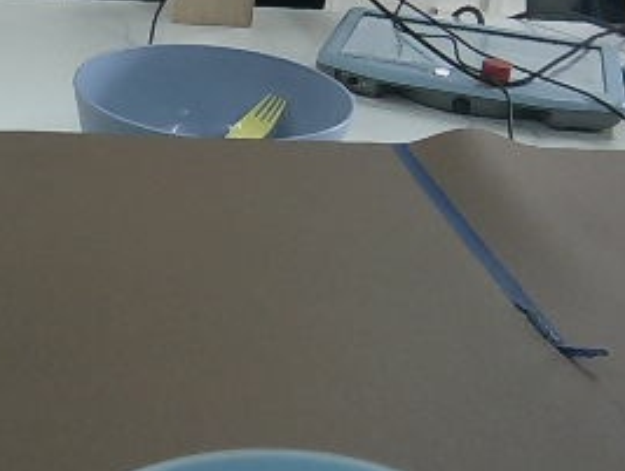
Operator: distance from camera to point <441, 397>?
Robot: 0.442 m
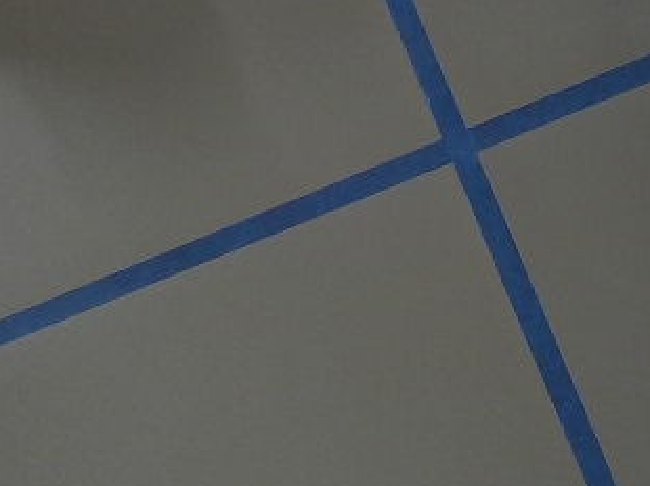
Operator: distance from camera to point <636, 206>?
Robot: 0.363 m
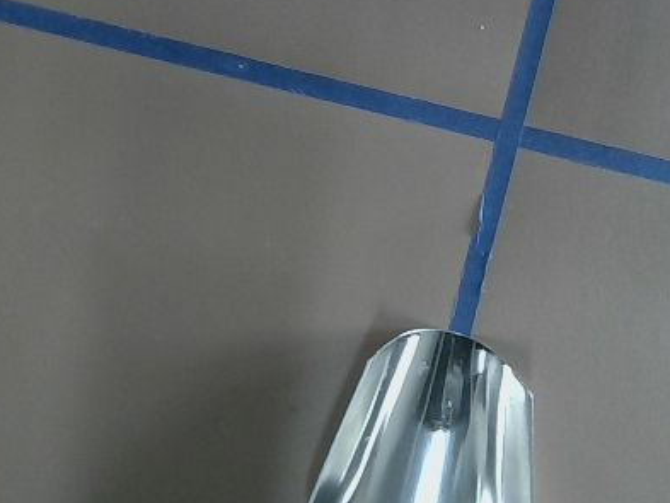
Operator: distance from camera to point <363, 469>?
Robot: 0.328 m
